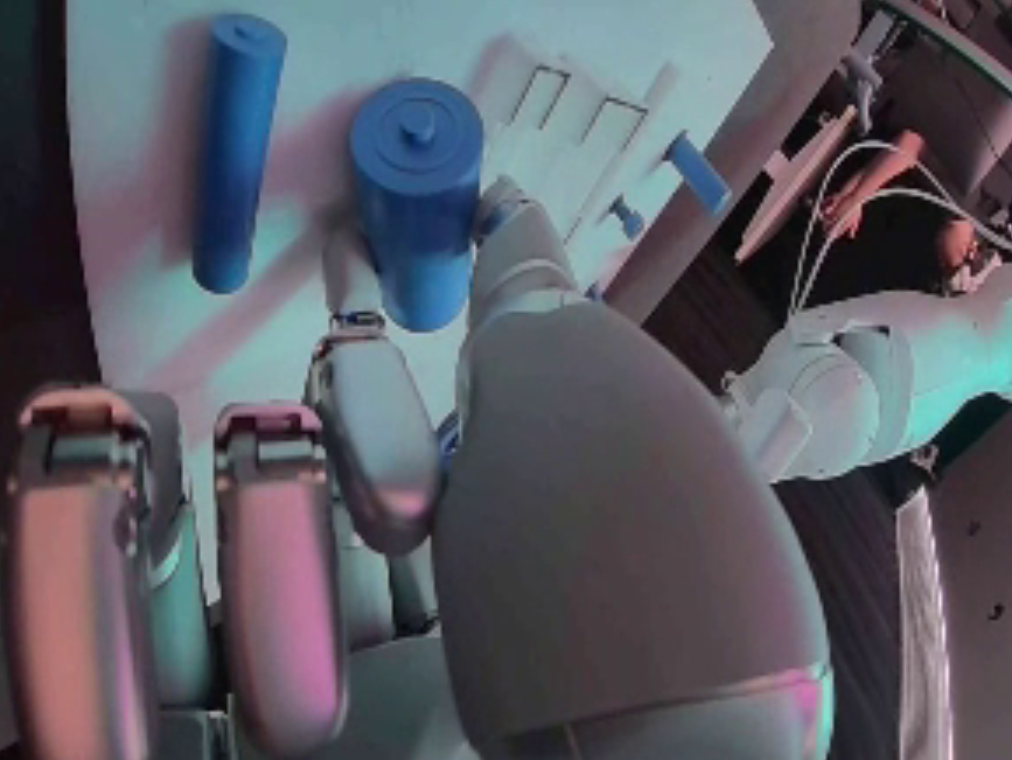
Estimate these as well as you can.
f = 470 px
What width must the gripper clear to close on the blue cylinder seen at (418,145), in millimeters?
around 28 mm
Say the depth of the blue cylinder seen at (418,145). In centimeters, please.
around 10.4 cm
